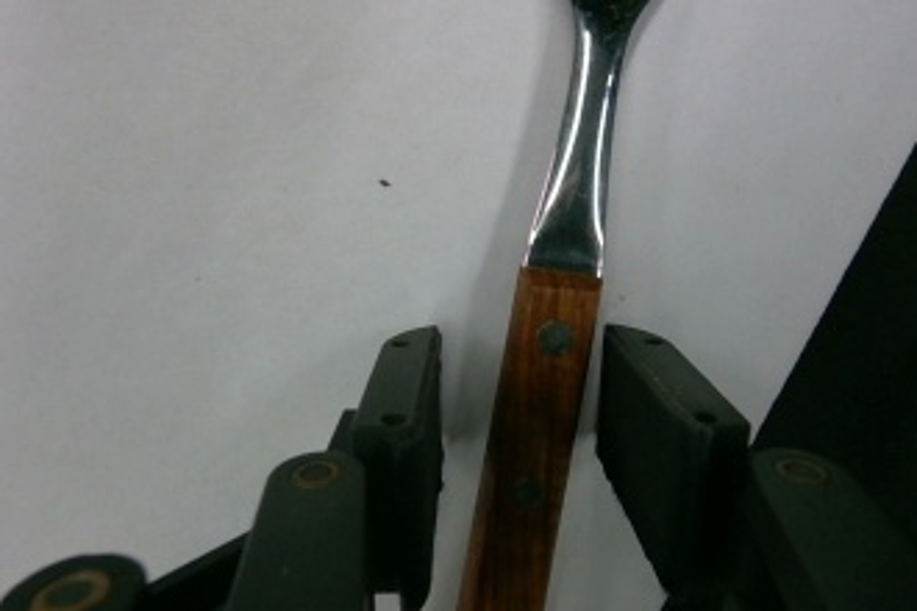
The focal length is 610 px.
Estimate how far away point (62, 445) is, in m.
0.115
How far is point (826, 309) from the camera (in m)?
0.113
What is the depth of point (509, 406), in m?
0.093
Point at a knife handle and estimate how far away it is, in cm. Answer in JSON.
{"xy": [557, 298], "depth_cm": 9.3}
